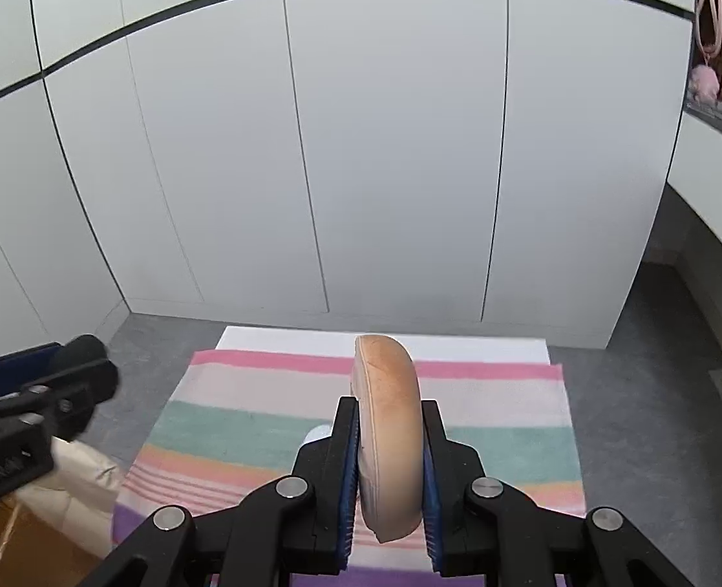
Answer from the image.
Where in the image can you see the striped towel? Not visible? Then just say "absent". (251, 425)
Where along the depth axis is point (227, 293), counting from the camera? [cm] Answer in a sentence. It's 129.0 centimeters away.
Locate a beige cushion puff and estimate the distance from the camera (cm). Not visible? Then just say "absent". (386, 418), 9.2 centimeters
